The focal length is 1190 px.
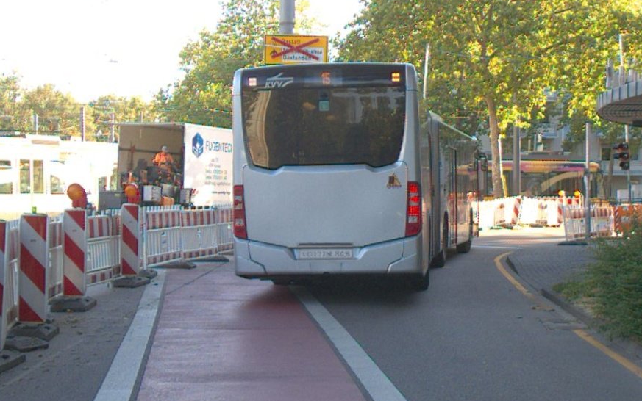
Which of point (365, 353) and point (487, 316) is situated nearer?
point (365, 353)

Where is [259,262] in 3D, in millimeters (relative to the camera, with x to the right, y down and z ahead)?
(-788, 749, 15142)

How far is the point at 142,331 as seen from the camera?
12.5 metres

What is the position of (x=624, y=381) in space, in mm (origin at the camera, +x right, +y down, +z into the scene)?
(2475, 1405, 9671)

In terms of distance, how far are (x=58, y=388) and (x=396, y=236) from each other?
21.4 feet

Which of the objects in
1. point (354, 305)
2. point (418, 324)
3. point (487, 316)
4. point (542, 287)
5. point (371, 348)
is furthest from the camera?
point (542, 287)

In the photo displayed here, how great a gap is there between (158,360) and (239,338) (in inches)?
67.5

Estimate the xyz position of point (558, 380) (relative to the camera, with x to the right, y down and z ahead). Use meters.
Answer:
(1.94, 1.40, 9.69)

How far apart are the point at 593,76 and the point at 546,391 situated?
40.1 m

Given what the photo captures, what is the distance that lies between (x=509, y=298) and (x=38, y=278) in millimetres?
7741

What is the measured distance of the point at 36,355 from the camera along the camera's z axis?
10.2m

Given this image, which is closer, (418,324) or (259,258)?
(418,324)

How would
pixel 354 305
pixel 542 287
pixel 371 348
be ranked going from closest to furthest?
pixel 371 348, pixel 354 305, pixel 542 287

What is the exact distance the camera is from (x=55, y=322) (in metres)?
12.0

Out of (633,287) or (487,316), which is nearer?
(633,287)

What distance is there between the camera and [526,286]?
19397 millimetres

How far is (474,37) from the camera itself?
45816 millimetres

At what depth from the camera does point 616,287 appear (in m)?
11.8

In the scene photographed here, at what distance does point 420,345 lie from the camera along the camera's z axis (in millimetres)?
11551

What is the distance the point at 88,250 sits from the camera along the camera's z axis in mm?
14658

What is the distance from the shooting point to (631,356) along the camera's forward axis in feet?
36.2

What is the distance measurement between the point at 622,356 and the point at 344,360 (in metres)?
2.64

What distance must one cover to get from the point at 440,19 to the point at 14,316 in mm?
42096
